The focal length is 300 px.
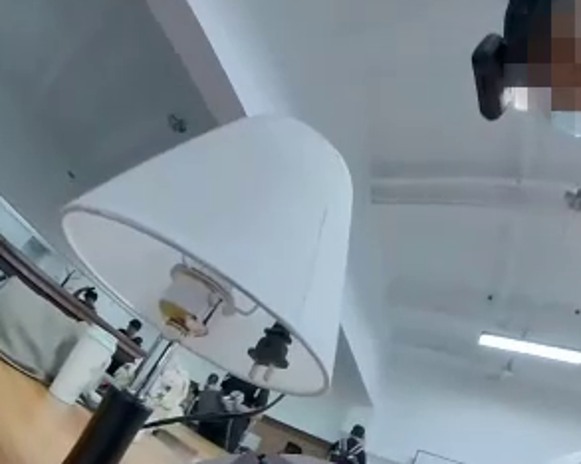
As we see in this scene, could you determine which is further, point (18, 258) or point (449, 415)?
point (449, 415)

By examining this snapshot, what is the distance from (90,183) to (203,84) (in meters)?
3.21

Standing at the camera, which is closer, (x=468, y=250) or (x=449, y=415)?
(x=468, y=250)

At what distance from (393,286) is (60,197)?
516.4 cm

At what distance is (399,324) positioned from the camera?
4.11 meters

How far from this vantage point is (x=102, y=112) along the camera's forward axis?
2.67 meters

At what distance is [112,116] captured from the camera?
2669 millimetres

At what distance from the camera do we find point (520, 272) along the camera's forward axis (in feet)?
8.81

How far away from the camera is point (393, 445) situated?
3633 millimetres

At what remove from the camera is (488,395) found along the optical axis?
12.045 feet

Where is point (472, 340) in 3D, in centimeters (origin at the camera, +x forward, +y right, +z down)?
(362.4, 255.4, 136.9)

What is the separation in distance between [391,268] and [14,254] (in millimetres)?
3450

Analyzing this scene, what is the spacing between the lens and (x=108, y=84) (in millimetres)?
2413

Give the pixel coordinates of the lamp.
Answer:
(231, 244)

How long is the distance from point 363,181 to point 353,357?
2008 mm

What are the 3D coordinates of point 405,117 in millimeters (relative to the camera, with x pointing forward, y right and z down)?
(2401, 921, -945)

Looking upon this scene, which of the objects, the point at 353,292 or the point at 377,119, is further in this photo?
the point at 353,292

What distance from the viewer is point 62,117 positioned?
2922 millimetres
